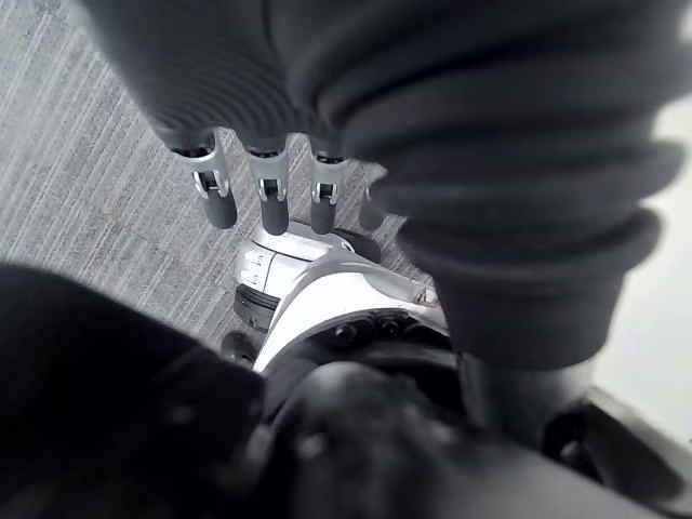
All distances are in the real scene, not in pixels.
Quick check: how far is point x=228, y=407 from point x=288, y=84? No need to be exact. 7cm.
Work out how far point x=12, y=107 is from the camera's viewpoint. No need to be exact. 53cm.
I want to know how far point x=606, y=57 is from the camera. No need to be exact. 4cm.
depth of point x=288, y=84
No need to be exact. 7cm.
